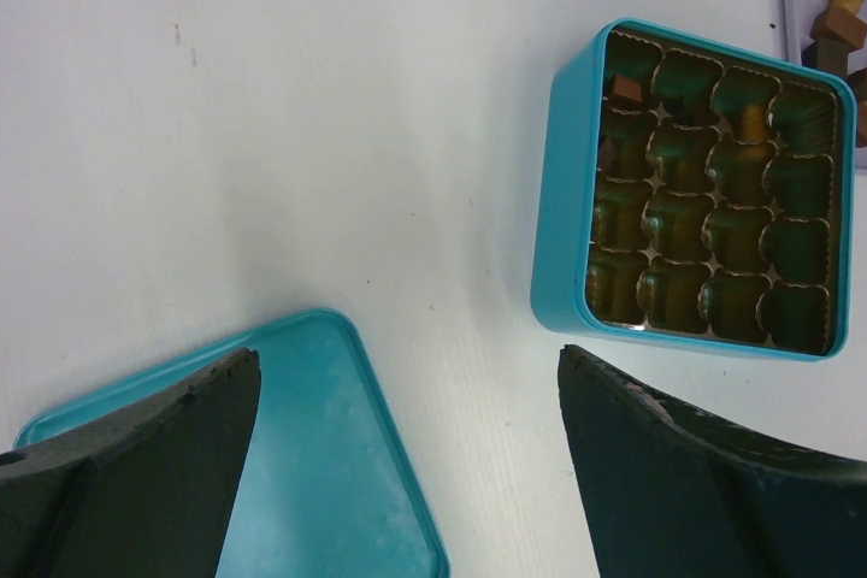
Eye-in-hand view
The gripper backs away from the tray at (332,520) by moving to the right.
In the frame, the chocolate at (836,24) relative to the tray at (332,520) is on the right.
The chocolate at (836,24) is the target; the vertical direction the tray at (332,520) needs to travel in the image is up.
